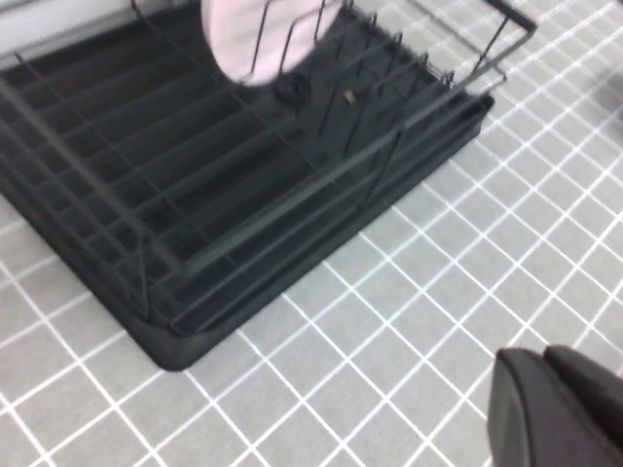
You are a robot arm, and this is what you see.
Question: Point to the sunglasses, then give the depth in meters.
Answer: can't see any sunglasses

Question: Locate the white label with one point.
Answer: not in the image

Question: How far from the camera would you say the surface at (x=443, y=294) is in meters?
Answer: 0.482

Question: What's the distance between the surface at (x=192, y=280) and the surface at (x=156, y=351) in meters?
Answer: 0.059

